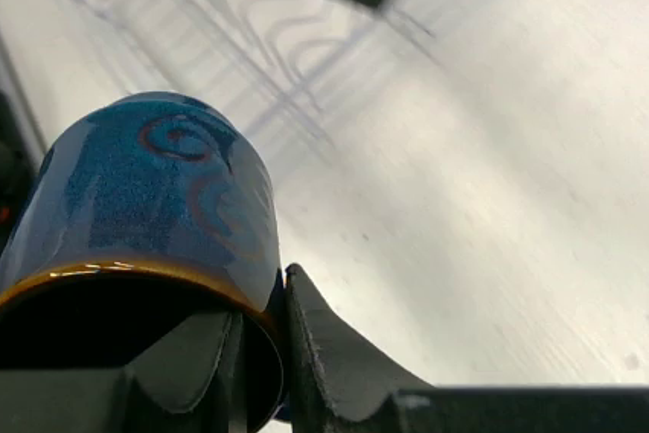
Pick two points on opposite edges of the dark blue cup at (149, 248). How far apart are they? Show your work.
Physical span ≈ 5.6 cm
Edges: (19, 219), (281, 278)
Apparent span = sqrt((281 - 19)^2 + (278 - 219)^2) = 269 px
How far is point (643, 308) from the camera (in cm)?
33.7
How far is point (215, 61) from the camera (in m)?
0.51
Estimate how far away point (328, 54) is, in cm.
47.6
